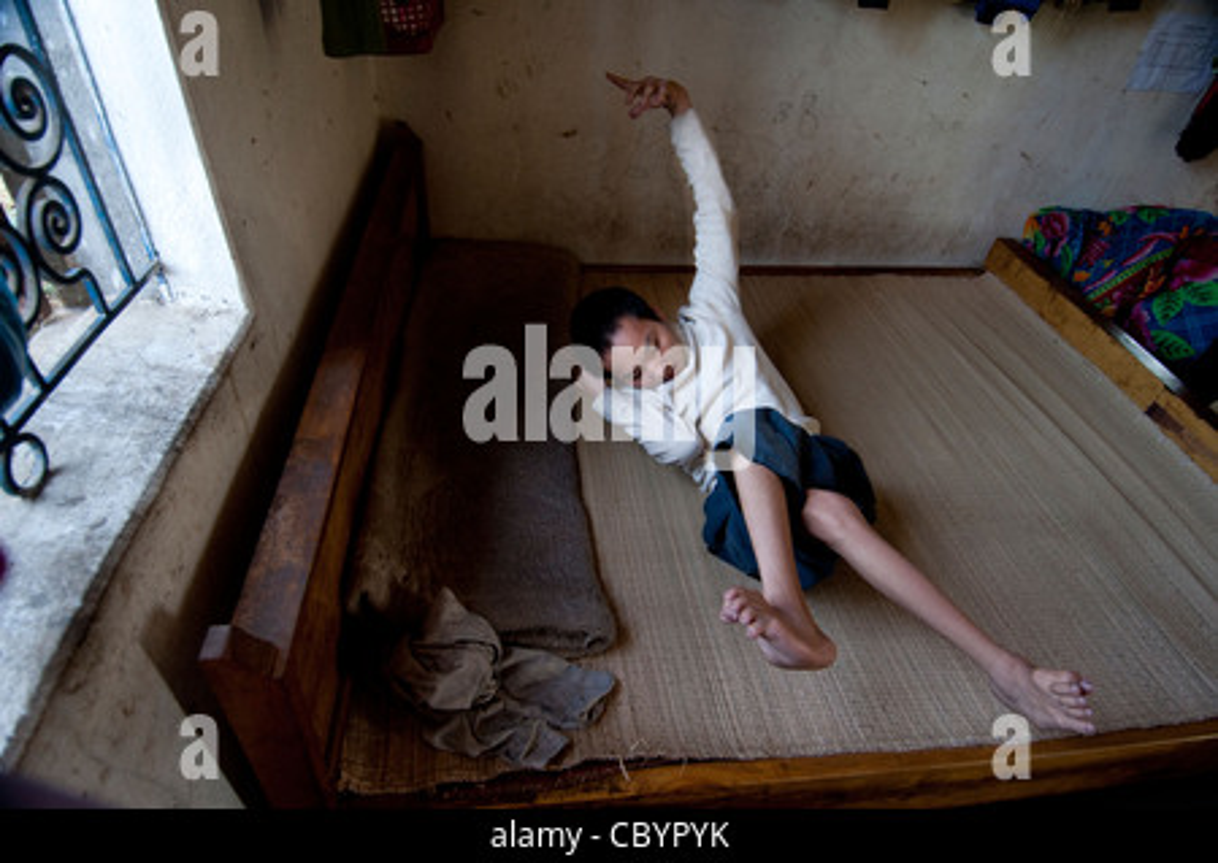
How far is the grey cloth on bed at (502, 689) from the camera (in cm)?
104.8
